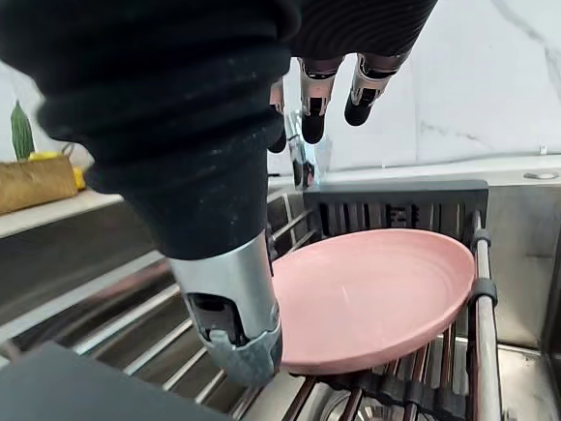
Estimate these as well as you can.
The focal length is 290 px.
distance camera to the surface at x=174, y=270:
3 inches.
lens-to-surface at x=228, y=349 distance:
3 inches.
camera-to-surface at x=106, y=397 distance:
3 inches.
